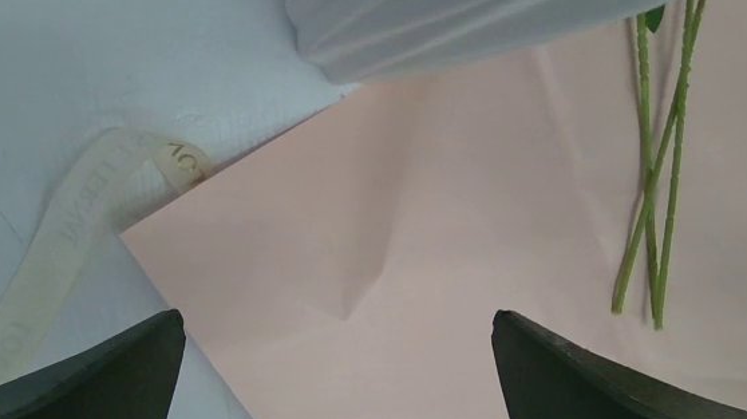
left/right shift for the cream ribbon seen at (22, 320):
Left 158 millimeters
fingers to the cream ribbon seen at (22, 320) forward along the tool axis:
61 millimeters
